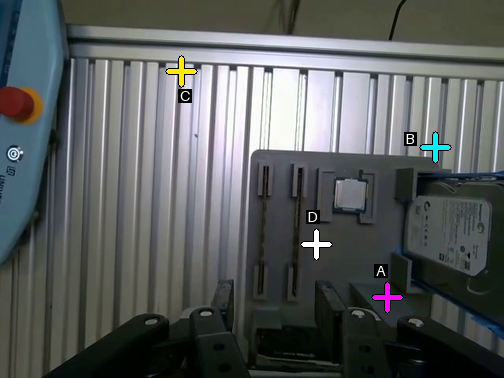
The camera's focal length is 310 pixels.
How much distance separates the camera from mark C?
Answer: 0.347 meters.
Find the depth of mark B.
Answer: 0.345 meters.
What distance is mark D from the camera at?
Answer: 0.343 meters.
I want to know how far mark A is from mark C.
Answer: 0.323 meters.
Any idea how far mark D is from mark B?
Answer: 0.172 meters.
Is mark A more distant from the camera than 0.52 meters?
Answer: No.
